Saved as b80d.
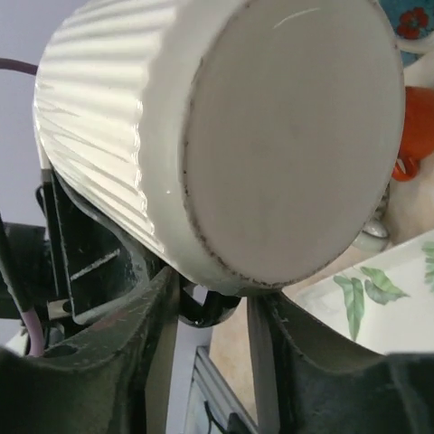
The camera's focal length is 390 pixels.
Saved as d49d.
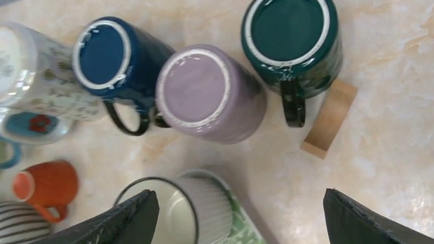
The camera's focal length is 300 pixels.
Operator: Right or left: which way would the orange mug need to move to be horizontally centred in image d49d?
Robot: right
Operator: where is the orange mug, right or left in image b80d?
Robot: right
